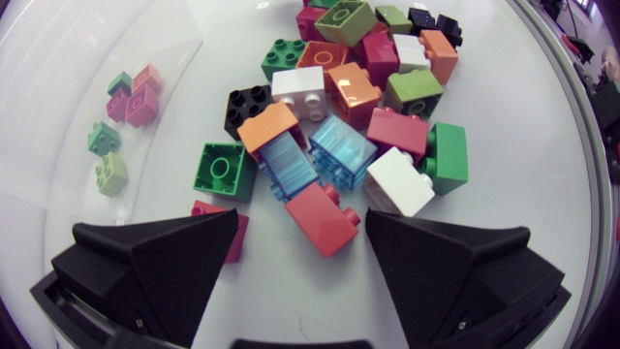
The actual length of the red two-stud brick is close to 3 centimeters.
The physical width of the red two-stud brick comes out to 2 centimeters.
